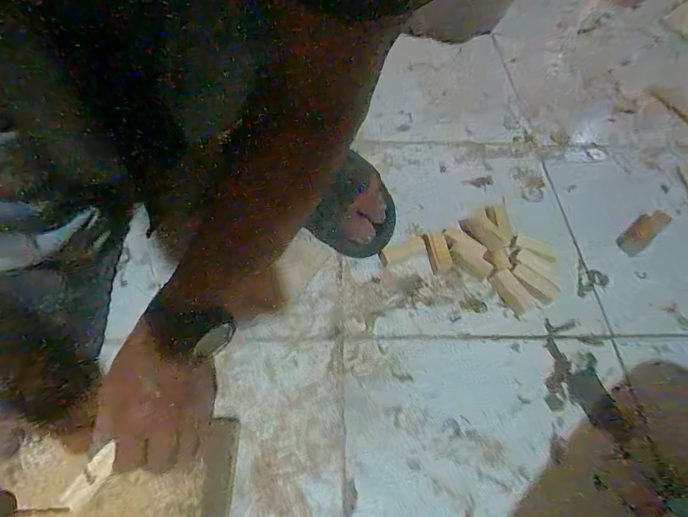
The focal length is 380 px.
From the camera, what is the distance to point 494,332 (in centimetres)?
41.4

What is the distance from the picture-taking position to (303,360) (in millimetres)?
392

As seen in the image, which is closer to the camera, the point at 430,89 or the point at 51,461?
the point at 51,461

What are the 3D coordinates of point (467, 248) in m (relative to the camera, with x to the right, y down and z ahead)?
(0.146, -0.012, 0.452)

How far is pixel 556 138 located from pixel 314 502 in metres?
0.570

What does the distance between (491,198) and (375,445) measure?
1.132 feet

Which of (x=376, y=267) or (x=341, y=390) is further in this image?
(x=376, y=267)

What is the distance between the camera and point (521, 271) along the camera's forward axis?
437mm

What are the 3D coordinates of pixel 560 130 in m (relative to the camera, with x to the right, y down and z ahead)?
(0.328, -0.194, 0.575)

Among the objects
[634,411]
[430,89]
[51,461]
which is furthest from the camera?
[430,89]

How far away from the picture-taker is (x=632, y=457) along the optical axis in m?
0.340

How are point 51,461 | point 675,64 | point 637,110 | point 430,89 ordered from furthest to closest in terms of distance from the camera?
point 430,89
point 637,110
point 675,64
point 51,461

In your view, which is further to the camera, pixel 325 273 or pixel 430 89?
pixel 430 89

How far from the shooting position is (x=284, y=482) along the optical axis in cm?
33.8

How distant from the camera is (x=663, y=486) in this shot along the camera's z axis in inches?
12.52

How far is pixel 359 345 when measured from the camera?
0.399m

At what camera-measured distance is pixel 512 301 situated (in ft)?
1.404

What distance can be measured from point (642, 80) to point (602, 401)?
1.319 feet

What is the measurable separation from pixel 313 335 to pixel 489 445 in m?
0.199

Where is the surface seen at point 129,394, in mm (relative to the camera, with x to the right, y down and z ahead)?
(-188, 119, 334)

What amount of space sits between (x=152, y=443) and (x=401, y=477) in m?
0.220

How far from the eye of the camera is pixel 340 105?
0.263 metres

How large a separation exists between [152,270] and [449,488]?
38.4 cm
